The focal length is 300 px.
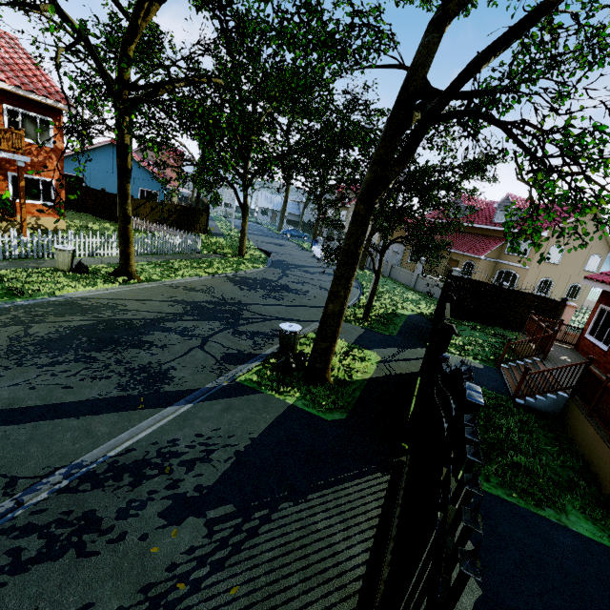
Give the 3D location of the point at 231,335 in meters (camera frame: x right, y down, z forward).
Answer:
(-2.36, 0.99, 9.73)

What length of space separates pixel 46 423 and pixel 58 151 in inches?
712

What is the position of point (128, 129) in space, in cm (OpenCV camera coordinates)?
(-383, -381, 660)

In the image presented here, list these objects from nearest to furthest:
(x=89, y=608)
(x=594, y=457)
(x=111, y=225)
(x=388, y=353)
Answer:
1. (x=89, y=608)
2. (x=594, y=457)
3. (x=388, y=353)
4. (x=111, y=225)

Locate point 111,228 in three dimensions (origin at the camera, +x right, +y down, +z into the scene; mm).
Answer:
(-13782, -5452, 21672)

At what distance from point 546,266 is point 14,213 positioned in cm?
3772

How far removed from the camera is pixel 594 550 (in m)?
4.61

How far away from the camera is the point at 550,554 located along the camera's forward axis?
174 inches

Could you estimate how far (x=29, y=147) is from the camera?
51.0 ft

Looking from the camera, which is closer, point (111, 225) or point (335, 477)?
point (335, 477)

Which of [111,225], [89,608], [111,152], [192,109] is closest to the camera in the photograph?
[89,608]

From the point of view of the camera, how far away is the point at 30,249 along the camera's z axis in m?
13.6

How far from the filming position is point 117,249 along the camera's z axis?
54.4 ft

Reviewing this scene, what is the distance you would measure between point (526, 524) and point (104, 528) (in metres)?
6.10

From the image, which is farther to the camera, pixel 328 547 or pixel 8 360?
pixel 8 360

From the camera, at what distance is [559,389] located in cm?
817

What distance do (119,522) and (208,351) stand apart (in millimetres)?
4911

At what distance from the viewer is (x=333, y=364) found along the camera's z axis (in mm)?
9062

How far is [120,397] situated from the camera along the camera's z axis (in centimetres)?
602

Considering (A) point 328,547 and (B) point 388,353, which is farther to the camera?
(B) point 388,353

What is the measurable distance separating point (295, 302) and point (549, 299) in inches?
499

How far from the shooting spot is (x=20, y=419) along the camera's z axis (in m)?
5.05

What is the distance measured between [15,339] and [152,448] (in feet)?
16.5
